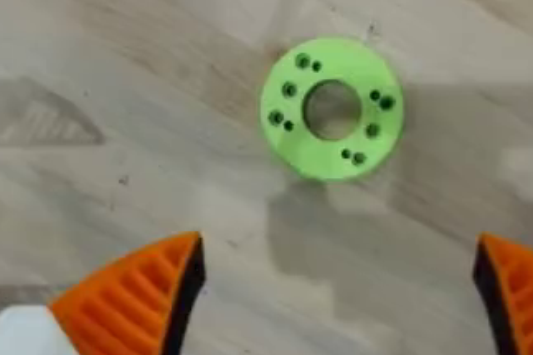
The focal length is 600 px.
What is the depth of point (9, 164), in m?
0.41
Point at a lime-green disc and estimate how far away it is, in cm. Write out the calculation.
Position in the image: (325, 60)
Edge pixels: (259, 109), (403, 109)
Apparent span = 403 - 259 = 144 px
Actual span: about 9.0 cm
Distance = focal length * actual span / apparent span = 600 * 9.0 / 144 = 37.5 cm
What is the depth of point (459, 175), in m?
0.40
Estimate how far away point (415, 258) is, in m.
0.41
